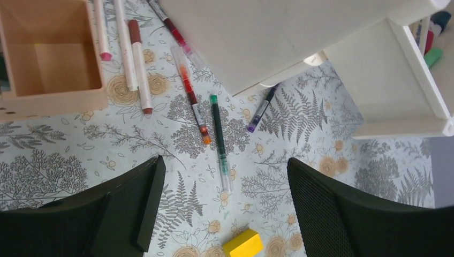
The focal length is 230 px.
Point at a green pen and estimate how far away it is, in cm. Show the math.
Location: (224, 168)
Endpoints: (215, 95), (228, 191)
Apparent size = √((228 − 215)² + (191 − 95)²) = 97 px
Physical size ≈ 14.0 cm
Depth = focal length × physical size / apparent size = 230 × 14.0 / 97 = 33.2 cm
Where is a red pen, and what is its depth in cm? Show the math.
Location: (179, 55)
Endpoints: (175, 46), (210, 143)
Apparent size = √((210 − 175)² + (143 − 46)²) = 103 px
Physical size ≈ 14.3 cm
Depth = focal length × physical size / apparent size = 230 × 14.3 / 103 = 31.9 cm
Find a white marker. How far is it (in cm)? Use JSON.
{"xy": [123, 34], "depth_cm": 28.6}
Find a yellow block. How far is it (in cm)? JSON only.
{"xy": [244, 246], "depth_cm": 31.4}
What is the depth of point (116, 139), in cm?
28.1
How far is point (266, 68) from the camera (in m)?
0.258
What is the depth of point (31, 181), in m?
0.243
